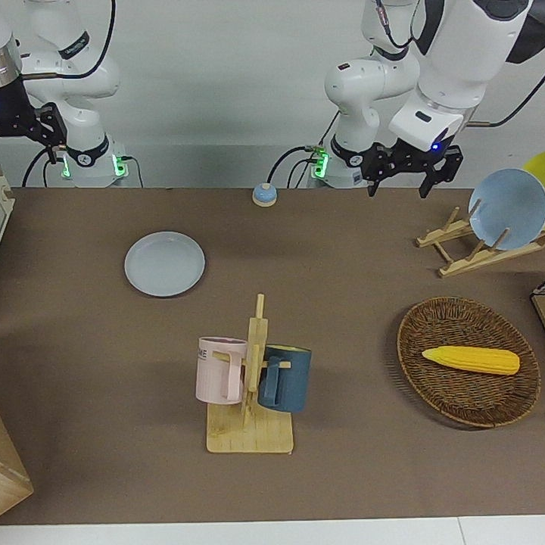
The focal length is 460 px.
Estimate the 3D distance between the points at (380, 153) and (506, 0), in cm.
24.9
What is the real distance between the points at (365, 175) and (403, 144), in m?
0.079
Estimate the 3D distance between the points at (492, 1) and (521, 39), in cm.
12.8
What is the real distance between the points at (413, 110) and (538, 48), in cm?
18.1
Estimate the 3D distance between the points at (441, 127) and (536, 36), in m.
0.164
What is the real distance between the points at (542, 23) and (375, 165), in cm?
26.8
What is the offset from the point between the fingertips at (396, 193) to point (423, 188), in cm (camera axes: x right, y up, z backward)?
4.3, 0.7, 1.2
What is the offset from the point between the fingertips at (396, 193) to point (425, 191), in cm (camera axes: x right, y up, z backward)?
4.4, 0.1, 1.9
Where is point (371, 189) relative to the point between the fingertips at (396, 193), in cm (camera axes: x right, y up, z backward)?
-5.0, 0.3, 1.8
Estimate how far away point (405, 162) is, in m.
0.738
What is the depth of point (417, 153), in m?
0.698
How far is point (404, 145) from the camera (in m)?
0.709
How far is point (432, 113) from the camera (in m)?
0.628
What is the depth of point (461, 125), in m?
0.645
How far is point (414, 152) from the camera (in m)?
0.700
